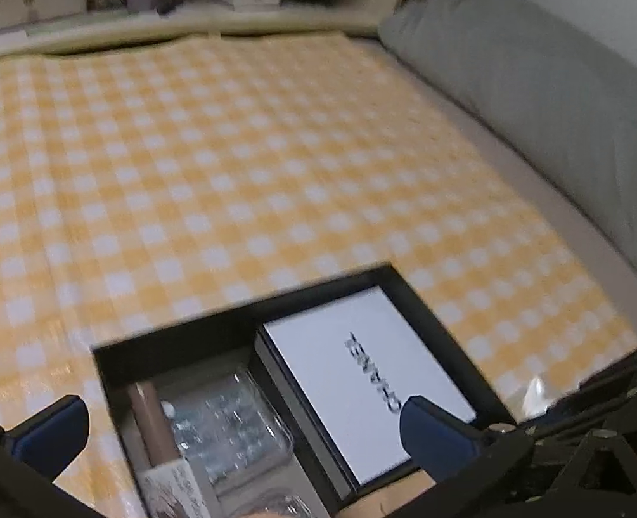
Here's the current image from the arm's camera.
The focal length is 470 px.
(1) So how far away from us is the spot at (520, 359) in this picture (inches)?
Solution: Approximately 14.5 in.
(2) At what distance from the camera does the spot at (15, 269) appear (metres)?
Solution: Approximately 0.304 m.
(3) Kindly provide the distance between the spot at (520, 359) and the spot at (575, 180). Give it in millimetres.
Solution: Approximately 333 mm.
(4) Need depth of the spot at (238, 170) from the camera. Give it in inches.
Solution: Approximately 17.4 in.
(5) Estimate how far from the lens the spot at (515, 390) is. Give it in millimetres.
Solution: Approximately 343 mm.
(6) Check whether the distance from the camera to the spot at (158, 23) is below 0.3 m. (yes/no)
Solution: No.
